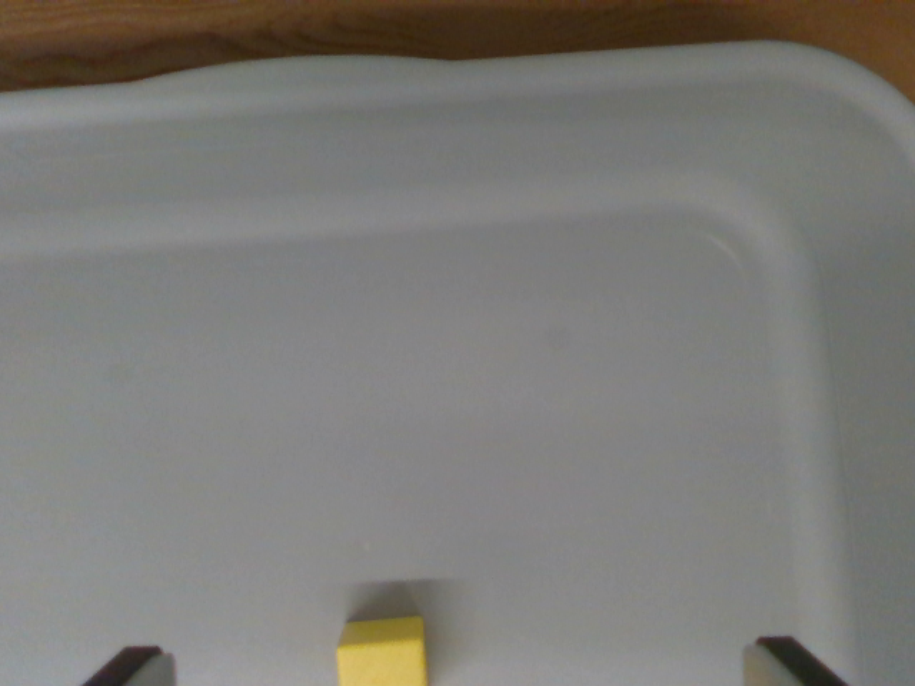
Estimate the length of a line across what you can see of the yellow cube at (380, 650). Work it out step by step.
Real size ≈ 4.5 cm
Endpoints: (336, 650), (425, 650)
Size in the image = 425 - 336 = 89 px
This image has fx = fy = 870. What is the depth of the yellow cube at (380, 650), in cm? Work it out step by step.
Distance = focal length × real size / size in the image = 870 × 4.5 / 89 = 44.0 cm
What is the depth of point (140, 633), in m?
0.48
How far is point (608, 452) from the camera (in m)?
0.50
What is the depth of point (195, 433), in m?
0.49
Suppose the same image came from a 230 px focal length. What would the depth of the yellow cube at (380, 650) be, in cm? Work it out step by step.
Distance = focal length × real size / size in the image = 230 × 4.5 / 89 = 11.6 cm
